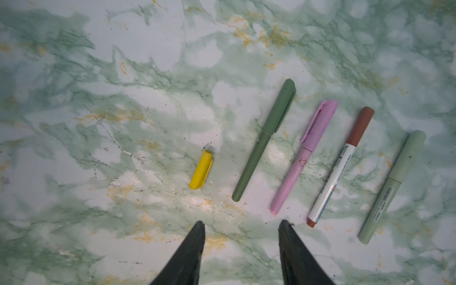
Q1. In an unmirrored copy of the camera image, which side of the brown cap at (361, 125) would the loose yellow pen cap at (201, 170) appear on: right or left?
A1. left

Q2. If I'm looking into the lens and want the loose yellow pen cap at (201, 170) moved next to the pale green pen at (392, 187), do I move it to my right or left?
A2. left

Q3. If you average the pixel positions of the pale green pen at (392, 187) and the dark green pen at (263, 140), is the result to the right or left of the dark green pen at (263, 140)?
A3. right

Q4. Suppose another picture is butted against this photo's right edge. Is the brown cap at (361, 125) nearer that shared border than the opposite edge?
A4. yes

